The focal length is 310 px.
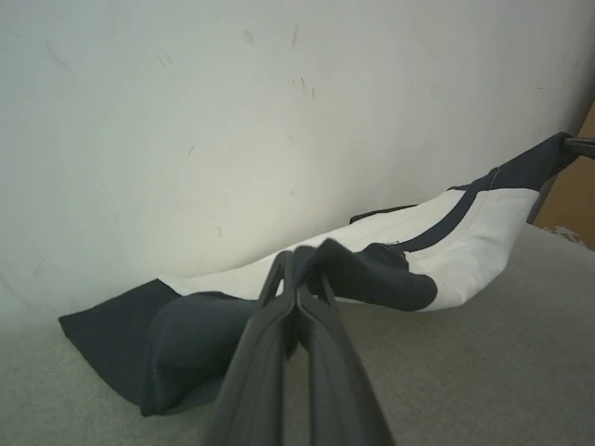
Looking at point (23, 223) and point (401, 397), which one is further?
point (23, 223)

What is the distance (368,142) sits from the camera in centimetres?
53.5

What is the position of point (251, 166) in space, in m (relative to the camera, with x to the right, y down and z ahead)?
(-0.068, -0.083, 0.450)

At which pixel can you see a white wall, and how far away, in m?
(220, 124), 0.401 m

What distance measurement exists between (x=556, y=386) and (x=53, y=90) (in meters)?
0.531

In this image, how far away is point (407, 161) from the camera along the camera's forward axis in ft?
1.997

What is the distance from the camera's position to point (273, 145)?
0.450 metres

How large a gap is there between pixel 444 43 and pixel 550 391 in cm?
53.1

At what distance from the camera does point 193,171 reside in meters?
0.413

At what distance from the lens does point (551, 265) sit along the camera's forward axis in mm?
408

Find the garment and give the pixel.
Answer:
(470, 248)

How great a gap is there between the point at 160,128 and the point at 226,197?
5.10 inches

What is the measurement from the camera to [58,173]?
341 millimetres

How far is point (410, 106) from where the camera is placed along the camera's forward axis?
0.545 metres

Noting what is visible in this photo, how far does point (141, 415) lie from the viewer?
8.34 inches

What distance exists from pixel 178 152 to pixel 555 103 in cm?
97.0

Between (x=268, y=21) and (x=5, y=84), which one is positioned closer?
(x=5, y=84)

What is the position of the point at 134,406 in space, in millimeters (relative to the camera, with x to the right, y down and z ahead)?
(-114, 128, 217)

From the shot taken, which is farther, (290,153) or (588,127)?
(588,127)
